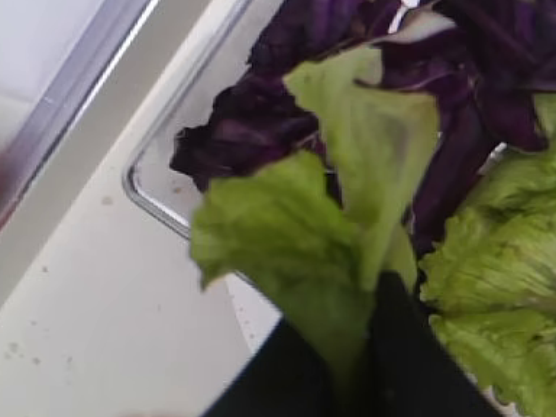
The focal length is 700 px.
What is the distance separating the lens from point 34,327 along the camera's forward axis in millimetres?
288

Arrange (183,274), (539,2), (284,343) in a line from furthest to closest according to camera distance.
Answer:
(183,274)
(539,2)
(284,343)

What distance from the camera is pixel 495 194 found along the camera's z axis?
0.745 ft

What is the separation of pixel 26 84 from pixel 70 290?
7.8 centimetres

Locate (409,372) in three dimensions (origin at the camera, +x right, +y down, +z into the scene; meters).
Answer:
(0.016, 0.020, 0.086)

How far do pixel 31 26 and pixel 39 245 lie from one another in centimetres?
8.1

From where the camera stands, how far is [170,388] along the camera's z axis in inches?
11.13

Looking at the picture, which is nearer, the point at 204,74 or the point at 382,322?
the point at 382,322

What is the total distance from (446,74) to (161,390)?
160mm

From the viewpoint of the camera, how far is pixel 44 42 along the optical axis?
26.4cm

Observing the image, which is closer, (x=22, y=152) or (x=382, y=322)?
(x=382, y=322)

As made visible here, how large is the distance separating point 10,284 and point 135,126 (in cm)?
7.6

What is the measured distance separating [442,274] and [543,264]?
0.113ft

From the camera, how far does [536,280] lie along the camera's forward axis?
23.3 cm

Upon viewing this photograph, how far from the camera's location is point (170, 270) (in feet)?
0.899

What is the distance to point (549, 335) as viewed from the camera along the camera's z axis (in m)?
0.231

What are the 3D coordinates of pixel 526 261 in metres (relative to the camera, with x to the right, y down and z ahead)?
(0.082, 0.018, 0.231)

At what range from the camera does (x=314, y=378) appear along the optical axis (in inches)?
3.38

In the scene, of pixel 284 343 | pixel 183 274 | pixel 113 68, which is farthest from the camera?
pixel 183 274

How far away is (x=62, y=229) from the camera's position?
279 mm

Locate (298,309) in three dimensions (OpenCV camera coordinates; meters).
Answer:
(0.003, 0.014, 0.102)

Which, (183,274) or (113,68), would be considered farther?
(183,274)

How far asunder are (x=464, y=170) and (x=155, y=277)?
0.122m
